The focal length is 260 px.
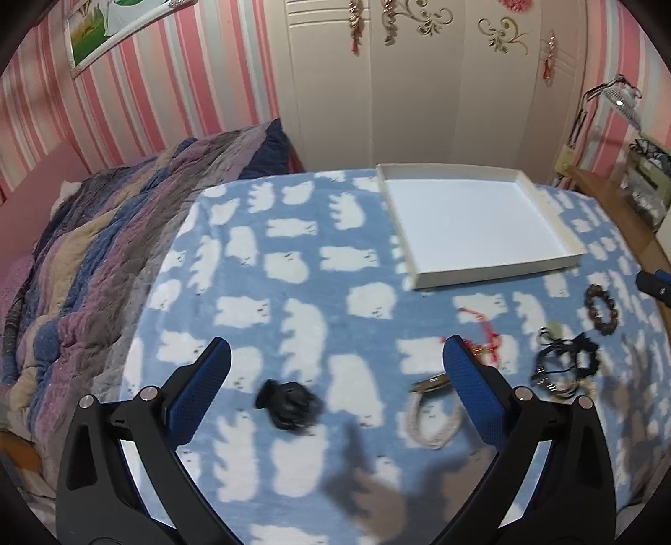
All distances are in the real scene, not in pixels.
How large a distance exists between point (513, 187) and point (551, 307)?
29.3cm

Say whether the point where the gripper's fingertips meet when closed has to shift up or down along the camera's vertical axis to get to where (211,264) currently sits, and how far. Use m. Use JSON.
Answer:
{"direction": "up", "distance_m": 0.041}

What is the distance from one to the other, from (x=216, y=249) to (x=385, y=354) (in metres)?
0.280

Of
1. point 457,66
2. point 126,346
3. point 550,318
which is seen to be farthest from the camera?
point 457,66

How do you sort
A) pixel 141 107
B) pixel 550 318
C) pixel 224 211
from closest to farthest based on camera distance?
1. pixel 550 318
2. pixel 224 211
3. pixel 141 107

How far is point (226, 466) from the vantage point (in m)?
0.183

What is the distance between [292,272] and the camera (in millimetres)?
330

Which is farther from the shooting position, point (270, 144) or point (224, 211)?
point (270, 144)

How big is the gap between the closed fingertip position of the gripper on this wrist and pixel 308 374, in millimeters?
142

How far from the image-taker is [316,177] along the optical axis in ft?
1.510

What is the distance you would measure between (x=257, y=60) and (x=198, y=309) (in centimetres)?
160.0

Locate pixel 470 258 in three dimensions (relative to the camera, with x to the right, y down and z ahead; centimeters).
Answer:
(19.1, -1.5, 33.2)

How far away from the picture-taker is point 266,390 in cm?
20.4

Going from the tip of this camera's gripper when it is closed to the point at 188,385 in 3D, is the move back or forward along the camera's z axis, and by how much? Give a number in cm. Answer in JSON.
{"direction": "back", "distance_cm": 5.8}

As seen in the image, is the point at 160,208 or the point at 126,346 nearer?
the point at 126,346

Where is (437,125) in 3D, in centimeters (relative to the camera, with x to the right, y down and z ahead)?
(45.8, -64.8, 98.3)

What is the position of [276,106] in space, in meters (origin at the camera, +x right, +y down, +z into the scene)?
(-0.388, -1.052, 1.414)

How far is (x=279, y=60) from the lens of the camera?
0.767m

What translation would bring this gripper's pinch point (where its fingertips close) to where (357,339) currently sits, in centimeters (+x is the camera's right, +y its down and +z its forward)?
(2.4, 4.1, 14.1)

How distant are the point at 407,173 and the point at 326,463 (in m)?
0.452

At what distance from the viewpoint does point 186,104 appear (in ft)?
4.322

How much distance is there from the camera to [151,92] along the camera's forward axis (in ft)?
3.843

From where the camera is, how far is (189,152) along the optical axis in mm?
1080

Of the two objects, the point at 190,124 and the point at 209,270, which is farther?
the point at 190,124

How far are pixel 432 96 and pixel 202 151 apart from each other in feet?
3.690

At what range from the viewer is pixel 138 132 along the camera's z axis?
1.389 metres

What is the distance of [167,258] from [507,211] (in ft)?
1.973
